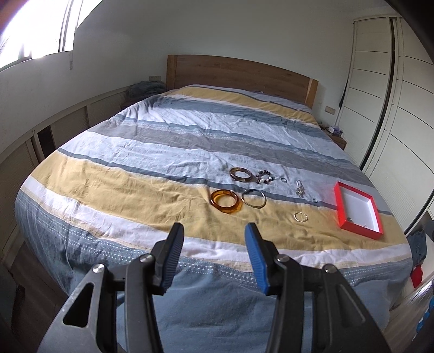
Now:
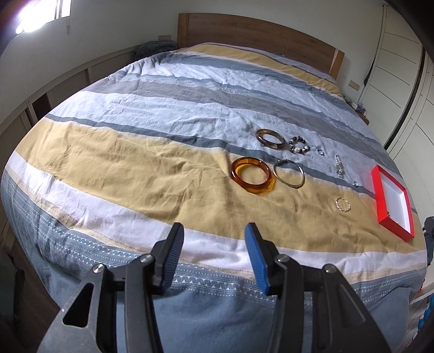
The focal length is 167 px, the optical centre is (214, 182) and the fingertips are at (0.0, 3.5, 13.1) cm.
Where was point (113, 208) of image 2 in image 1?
[132, 224]
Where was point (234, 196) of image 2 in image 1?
[212, 215]
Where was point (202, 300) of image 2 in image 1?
[192, 276]
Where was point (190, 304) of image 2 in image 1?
[184, 279]
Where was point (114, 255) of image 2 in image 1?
[135, 253]
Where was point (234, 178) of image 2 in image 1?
[212, 204]
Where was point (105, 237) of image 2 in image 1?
[127, 243]
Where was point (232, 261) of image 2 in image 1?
[212, 254]
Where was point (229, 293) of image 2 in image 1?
[208, 272]
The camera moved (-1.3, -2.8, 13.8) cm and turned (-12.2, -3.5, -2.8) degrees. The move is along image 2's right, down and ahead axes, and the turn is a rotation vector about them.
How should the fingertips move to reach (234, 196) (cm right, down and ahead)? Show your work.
In image 1: (212, 215)
Lens distortion: small
With the camera's turn undone = (212, 215) rotated by (12.2, 3.5, 2.8) degrees = (221, 179)
Disparity in y = 179 - 196 = -17 px
Pixels from centre = 179 - 182 = -3 px
Depth = (focal length × move down - pixels from centre × move ahead) / disparity = (167 × (-2.8) - (-3) × 13.8) / (-17) = (-467.6 - (-41.4)) / (-17) = -426.2 / (-17) = 25.1 cm
Right of the camera = (x - centre x) × depth / focal length = (234 - 214) × 25.1 / 167 = 3.0 cm
Down from the camera = (y - centre y) × depth / focal length = (196 - 182) × 25.1 / 167 = 2.1 cm
From the fingertips = (right, down, depth) - fingertips = (3.0, 2.1, 25.1) - (0.0, 3.5, 13.1) = (3.0, -1.4, 12.0) cm
If I closed now, would that point be between the fingertips? no
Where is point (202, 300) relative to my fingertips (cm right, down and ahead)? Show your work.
In image 1: (192, 276)
Lens distortion: too large to triangulate
Depth by eye ≈ 14.0 cm
Right of the camera ≈ -1.3 cm
Down from the camera ≈ 12.1 cm
From the fingertips = (right, down, depth) - fingertips = (-1.3, 12.1, 14.0) - (0.0, 3.5, 13.1) = (-1.3, 8.6, 0.9) cm
If I closed now, would that point be between the fingertips? no
